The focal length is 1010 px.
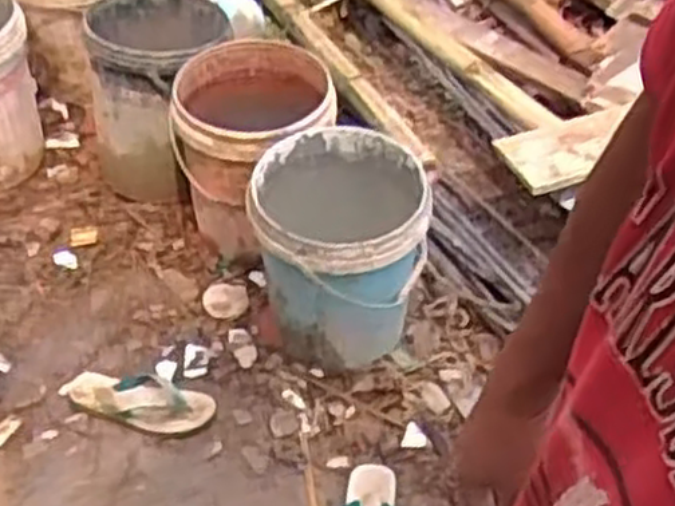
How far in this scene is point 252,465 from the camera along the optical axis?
1.719m

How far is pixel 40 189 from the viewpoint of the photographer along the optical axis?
7.176 ft

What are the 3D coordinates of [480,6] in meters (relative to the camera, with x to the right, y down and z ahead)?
(0.396, -0.687, 2.801)

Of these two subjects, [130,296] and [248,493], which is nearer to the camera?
[248,493]

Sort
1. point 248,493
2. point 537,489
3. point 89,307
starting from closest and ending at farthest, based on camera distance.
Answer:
1. point 537,489
2. point 248,493
3. point 89,307

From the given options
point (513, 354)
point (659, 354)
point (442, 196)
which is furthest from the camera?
point (442, 196)

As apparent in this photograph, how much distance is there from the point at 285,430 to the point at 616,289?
1.464m

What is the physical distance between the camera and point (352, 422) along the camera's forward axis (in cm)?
178.0

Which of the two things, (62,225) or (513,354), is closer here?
(513,354)

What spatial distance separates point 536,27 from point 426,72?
0.359m

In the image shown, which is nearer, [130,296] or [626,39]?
[130,296]

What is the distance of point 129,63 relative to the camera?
77.20 inches

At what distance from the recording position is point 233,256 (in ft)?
6.677

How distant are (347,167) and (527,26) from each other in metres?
1.098

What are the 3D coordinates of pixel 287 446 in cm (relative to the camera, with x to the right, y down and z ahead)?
(-8.7, 33.4, 174.3)

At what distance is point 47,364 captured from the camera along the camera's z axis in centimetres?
185.8

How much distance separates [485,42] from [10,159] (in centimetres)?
118.8

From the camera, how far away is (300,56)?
2.109 meters

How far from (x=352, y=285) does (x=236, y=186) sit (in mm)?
325

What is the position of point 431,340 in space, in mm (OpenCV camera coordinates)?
(180, 167, 1922)

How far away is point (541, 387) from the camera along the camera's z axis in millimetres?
649

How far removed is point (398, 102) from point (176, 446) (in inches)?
42.44

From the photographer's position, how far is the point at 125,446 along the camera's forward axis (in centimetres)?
172.4
